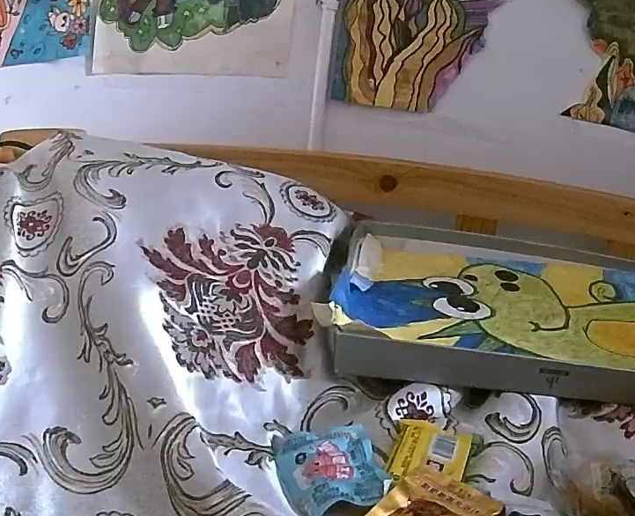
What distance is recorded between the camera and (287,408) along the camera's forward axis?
0.482m

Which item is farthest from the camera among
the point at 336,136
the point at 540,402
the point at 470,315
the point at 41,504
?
the point at 336,136

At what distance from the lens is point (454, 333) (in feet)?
1.839

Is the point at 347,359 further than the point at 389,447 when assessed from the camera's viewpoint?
Yes

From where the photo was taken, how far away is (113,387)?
0.397m

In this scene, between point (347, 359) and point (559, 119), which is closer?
point (347, 359)

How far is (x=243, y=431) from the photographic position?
1.399ft

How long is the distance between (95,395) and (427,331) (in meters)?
0.289

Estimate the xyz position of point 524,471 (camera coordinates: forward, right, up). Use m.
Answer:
(0.414, 0.143, -0.142)

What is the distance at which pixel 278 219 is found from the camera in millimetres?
618

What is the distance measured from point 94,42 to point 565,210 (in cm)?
63.5

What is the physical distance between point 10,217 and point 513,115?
587 mm

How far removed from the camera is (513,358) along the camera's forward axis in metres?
0.463

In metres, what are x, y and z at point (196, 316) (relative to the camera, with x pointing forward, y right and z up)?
(0.498, -0.093, -0.044)

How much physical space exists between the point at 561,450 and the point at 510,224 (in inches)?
14.01

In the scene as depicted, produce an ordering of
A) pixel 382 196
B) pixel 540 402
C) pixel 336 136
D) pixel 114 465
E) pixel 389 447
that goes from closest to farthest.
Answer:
pixel 114 465
pixel 389 447
pixel 540 402
pixel 382 196
pixel 336 136

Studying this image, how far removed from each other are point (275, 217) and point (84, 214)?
185 mm

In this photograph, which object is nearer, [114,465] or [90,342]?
[114,465]

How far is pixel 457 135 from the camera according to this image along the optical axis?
79.7 centimetres

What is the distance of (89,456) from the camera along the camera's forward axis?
1.190 feet

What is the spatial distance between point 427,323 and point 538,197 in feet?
0.854

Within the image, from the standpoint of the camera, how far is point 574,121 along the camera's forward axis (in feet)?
2.552

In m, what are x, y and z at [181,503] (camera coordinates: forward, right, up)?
(0.325, -0.074, -0.128)
